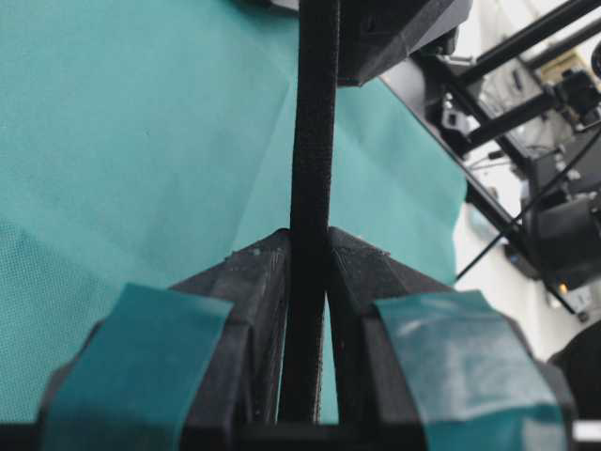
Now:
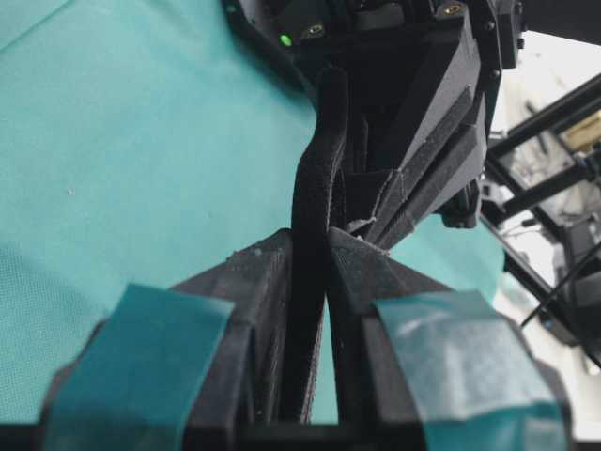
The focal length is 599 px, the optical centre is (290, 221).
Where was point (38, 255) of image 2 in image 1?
out of view
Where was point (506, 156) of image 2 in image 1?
[475, 84]
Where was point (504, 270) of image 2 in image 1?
[467, 201]
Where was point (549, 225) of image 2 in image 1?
[515, 156]
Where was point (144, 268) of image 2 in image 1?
[73, 189]
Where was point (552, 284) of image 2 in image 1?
[514, 215]
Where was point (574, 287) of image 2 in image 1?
[536, 218]
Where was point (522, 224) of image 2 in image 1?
[488, 156]
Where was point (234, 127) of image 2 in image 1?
[179, 41]
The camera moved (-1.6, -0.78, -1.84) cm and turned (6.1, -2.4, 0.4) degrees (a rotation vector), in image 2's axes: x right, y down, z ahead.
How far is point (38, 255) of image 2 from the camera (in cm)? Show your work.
Same point in image 1: out of view, so can't triangulate
Depth ≈ 26.7 cm
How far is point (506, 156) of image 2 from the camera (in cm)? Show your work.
Same point in image 1: (475, 84)
Lens distortion: small
Without the rotation = (475, 84) rotated by (-6.1, 2.4, -0.4) degrees = (498, 147)
Parallax in y = 147 - 156 = -9 px, too small to triangulate
Depth ≈ 74.6 cm
